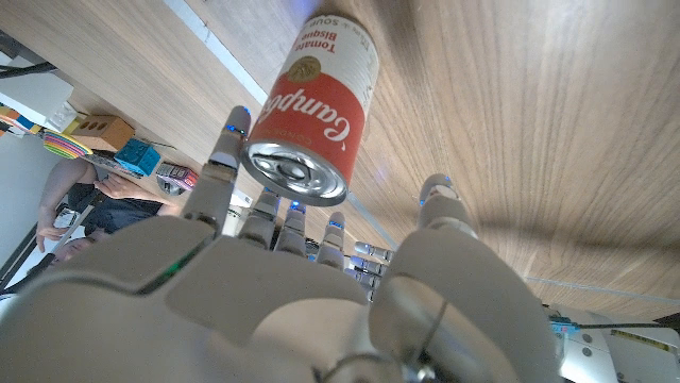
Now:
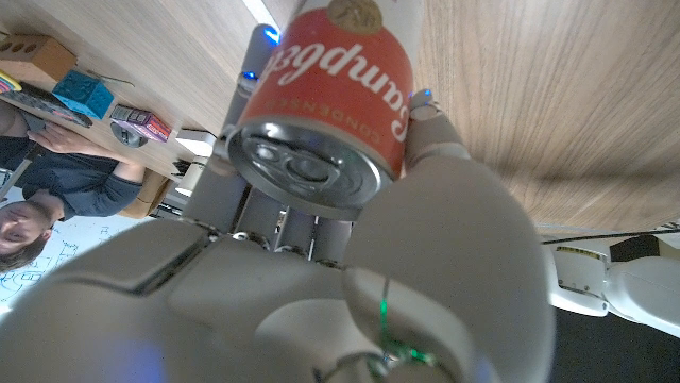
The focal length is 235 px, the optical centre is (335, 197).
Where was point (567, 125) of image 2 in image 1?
[576, 196]
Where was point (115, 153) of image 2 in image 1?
[160, 197]
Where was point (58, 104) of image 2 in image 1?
[118, 163]
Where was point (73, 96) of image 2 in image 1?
[129, 159]
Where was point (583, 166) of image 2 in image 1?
[608, 233]
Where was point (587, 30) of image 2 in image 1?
[568, 121]
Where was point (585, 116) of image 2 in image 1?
[593, 189]
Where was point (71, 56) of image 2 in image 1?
[131, 129]
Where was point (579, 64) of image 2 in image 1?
[570, 147]
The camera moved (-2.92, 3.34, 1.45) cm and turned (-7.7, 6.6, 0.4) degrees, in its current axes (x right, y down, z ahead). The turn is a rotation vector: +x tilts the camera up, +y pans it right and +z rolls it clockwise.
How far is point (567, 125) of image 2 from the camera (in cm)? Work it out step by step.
In image 1: (576, 196)
Lens distortion: small
Without the rotation = (576, 196) rotated by (7.7, -6.6, -0.4) degrees = (528, 164)
Shift in x = 528 - 567 = -39 px
Pixels from centre = 528 - 335 = 193 px
Depth = (focal length * move right - pixels from centre * move ahead) / shift = (235 * (-2.92) - 193 * 1.45) / (-39) = (-686.2 - 279.85) / (-39) = -966.05 / (-39) = 24.8 cm
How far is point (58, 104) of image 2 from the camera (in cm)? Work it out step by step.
In image 1: (118, 163)
Lens distortion: small, but non-square pixels can throw off triangulation
Estimated depth: about 56.6 cm
